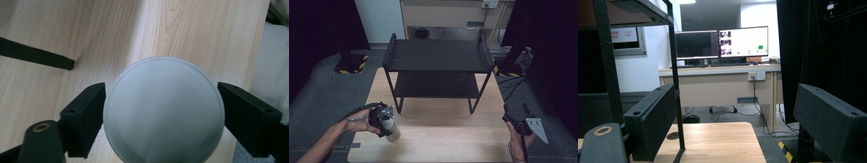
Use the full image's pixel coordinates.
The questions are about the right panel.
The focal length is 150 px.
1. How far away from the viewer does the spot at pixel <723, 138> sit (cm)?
I'd say 37.1 cm.
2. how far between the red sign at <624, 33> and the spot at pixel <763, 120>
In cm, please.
roughly 159.8 cm
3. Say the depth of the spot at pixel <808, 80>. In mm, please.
947 mm.
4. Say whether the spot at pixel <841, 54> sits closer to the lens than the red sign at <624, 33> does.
yep
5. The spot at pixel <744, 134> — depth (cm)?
It's about 38.6 cm away.
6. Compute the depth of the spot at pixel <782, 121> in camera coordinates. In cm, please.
159.1 cm from the camera.
